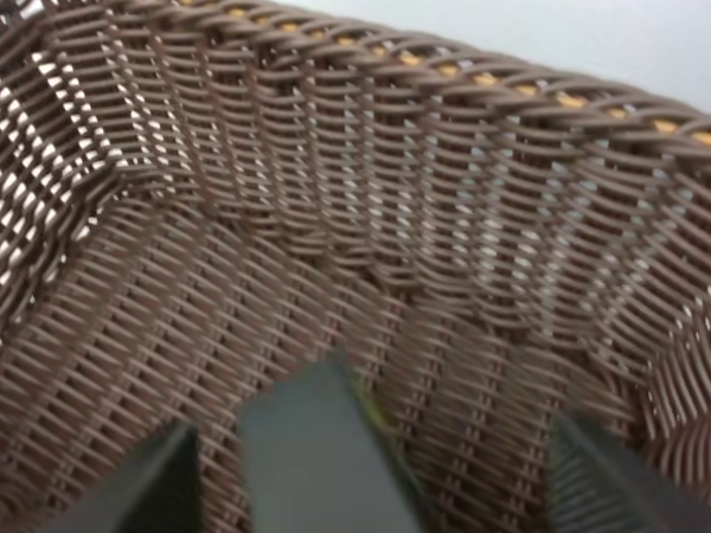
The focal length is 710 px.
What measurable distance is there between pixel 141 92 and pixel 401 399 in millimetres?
151

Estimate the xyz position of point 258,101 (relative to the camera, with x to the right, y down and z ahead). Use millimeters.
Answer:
(-33, -56, 243)

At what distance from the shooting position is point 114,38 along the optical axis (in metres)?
0.259

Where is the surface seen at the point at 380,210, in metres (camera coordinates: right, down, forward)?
(0.009, -0.020, 0.256)

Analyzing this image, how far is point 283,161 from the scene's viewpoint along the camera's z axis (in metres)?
0.260

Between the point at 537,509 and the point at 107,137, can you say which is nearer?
the point at 537,509

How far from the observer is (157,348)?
0.280 m

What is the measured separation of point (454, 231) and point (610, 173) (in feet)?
0.202

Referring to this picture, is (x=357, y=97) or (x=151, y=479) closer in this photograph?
(x=151, y=479)

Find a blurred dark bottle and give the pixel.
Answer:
[320,463]

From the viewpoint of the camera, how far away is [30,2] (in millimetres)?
259

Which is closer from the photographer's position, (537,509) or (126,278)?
(537,509)

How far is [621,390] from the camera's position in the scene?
0.247m

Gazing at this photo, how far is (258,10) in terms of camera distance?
0.735 ft

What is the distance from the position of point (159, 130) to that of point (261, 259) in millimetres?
65

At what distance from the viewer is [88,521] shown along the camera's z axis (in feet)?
0.280

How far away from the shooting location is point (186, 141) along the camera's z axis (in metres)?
0.281

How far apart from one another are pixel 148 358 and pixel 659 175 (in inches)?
7.59
